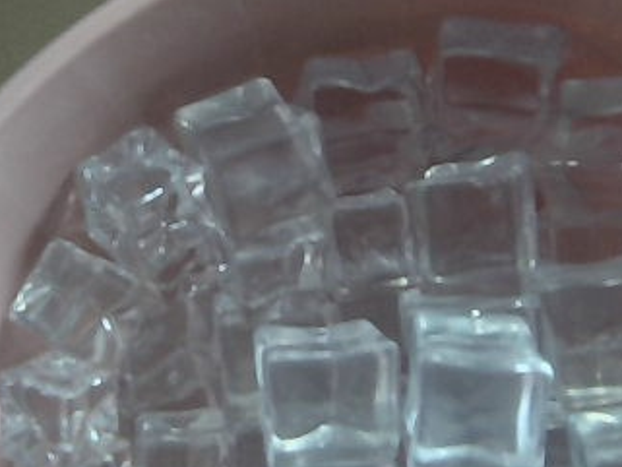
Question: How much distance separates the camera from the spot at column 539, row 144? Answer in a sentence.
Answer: From the lens, the spot at column 539, row 144 is about 175 millimetres away.

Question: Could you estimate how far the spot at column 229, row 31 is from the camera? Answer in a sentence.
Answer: The spot at column 229, row 31 sits 148 millimetres from the camera.

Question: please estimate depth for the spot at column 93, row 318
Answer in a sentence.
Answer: Seen from the camera, the spot at column 93, row 318 lies at a depth of 174 millimetres.

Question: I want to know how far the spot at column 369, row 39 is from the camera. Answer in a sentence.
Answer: The spot at column 369, row 39 sits 171 millimetres from the camera.

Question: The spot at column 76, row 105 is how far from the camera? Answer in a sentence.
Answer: The spot at column 76, row 105 is at a depth of 139 millimetres.

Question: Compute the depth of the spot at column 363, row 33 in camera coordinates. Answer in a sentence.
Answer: The distance between the lens and the spot at column 363, row 33 is 168 millimetres.

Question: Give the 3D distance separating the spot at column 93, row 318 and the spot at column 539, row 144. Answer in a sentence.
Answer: As the crow flies, the spot at column 93, row 318 to the spot at column 539, row 144 is 93 millimetres.

